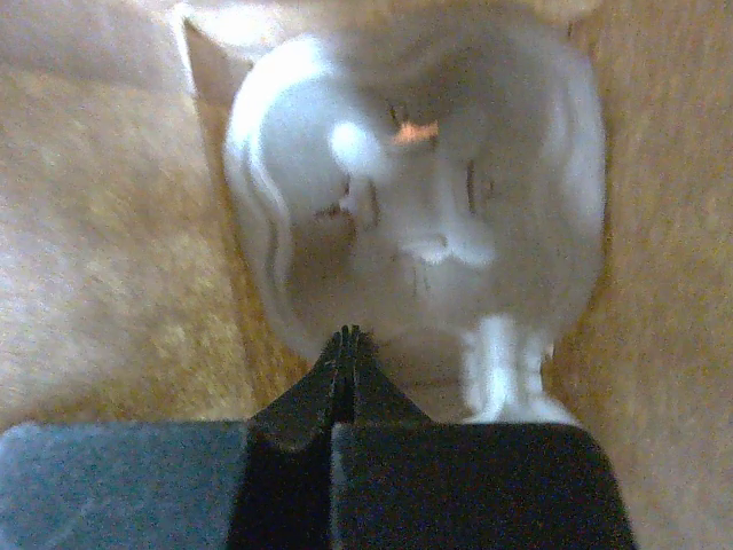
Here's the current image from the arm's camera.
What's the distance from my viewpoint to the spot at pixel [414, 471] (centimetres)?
Somewhere near 3.1 cm.
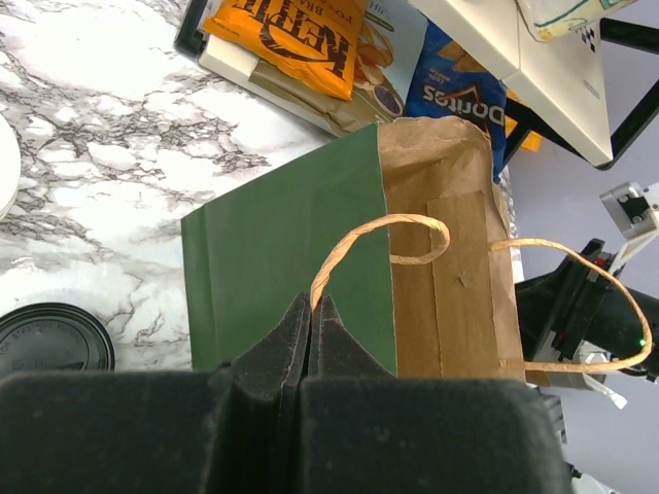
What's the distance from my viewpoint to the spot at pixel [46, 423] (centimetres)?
Somewhere near 3.2 cm.
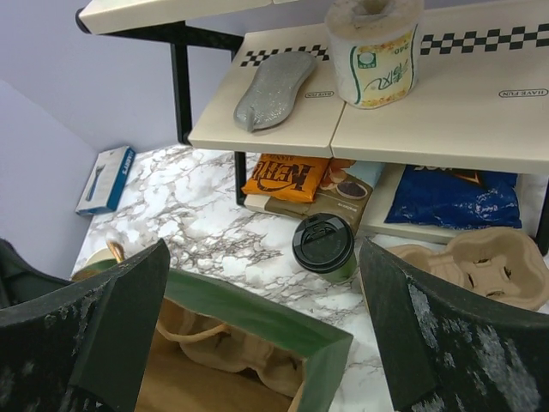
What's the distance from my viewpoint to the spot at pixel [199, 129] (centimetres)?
Somewhere near 51.3 cm.
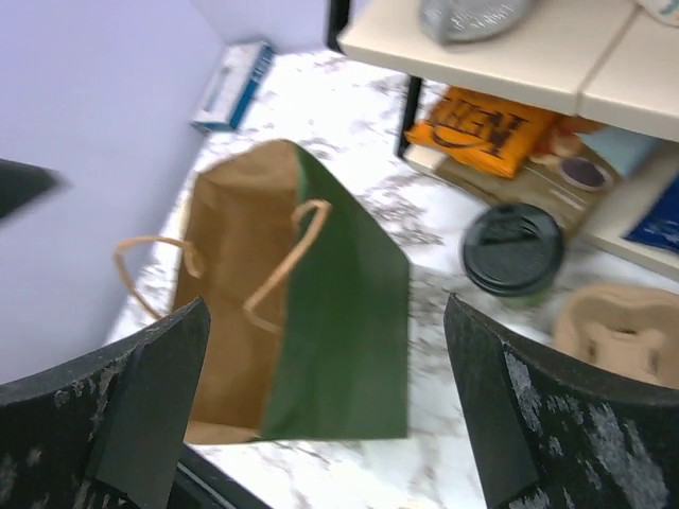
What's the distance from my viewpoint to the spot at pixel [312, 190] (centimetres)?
Somewhere near 30.9 cm.
